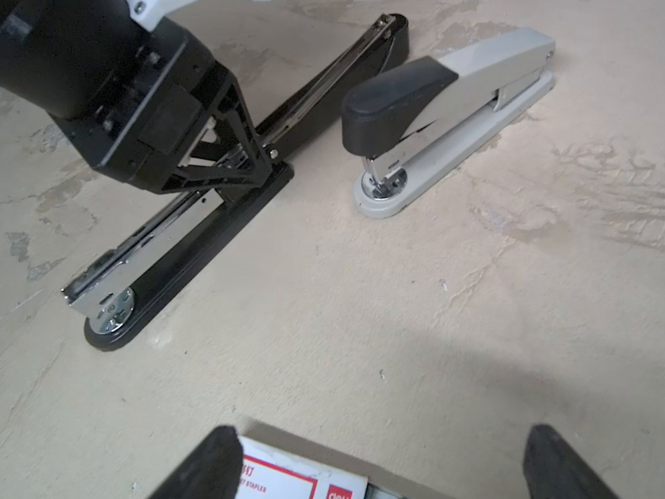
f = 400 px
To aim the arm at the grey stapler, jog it 5 centimeters right and 4 centimeters up.
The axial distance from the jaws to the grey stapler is 18 centimeters.
